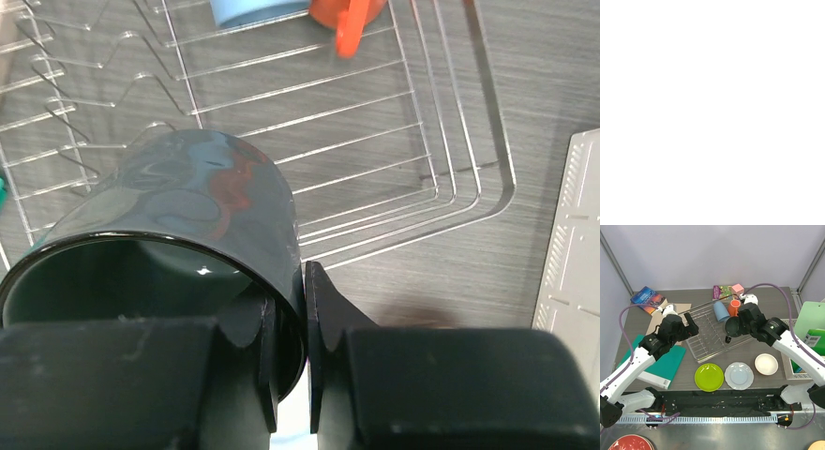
Query: Give the depth of the dish rack at pixel (413, 179) relative to the camera. [meters] Answer in JSON.
Result: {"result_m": 0.359}
Query: I want to know how far the white lattice basket at pixel (571, 244) is from the camera. [meters] Answer in JSON.
Result: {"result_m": 0.339}
Query: For this photo, is pixel (336, 134) or the dark grey mug at pixel (179, 196) closer to the camera? Answer in JSON.
Result: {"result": "dark grey mug at pixel (179, 196)"}
Query: Pick the farther one: pixel (75, 421) or pixel (202, 113). Answer in JSON.
Result: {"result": "pixel (202, 113)"}
Query: Need the closer of pixel (274, 253) and pixel (172, 354) to the camera. Answer in JSON.
Result: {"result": "pixel (172, 354)"}
